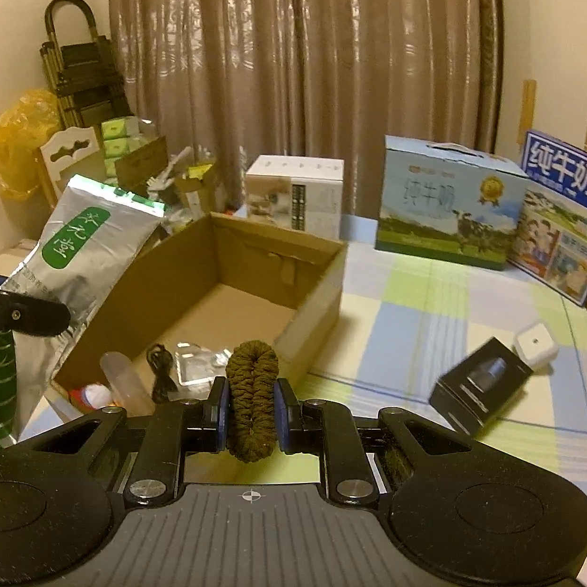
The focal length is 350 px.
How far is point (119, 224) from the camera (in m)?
0.208
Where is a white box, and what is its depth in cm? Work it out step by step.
Pixel: (287, 191)
Opposite edges: (244, 191), (341, 199)
Size in pixels = sqrt((341 - 244)^2 + (199 - 191)^2) = 97 px
Physical size: about 18.0 cm
Distance = focal length * physical size / size in pixels = 350 * 18.0 / 97 = 64.9 cm
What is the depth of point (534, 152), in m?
0.445
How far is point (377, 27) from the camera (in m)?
1.049
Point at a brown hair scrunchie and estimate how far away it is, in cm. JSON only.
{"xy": [252, 364], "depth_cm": 14.0}
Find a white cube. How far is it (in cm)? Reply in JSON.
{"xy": [536, 347], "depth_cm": 36.8}
